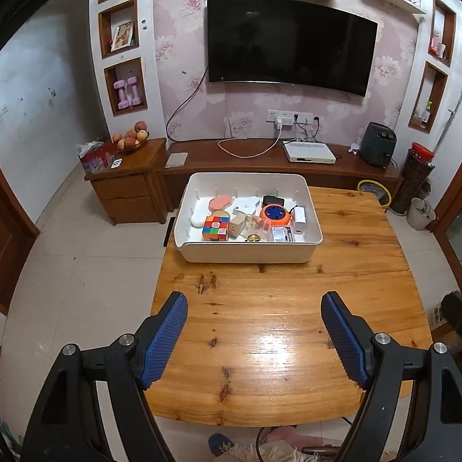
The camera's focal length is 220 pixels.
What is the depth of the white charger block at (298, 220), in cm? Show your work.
True span ~ 6.8 cm
Edge pixels: (298, 206), (298, 233)
Apparent span = 233 - 206 = 27 px
Distance from the camera = focal length * true span / apparent span = 220 * 6.8 / 27 = 55.4 cm
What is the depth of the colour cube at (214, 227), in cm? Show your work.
True span ~ 5.6 cm
Edge pixels: (202, 227), (227, 229)
Apparent span = sqrt((227 - 202)**2 + (229 - 227)**2) = 25 px
Distance from the camera = focal length * true span / apparent span = 220 * 5.6 / 25 = 49.3 cm
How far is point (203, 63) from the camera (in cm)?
101.7
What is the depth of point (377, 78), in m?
1.047
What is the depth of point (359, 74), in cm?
100.4
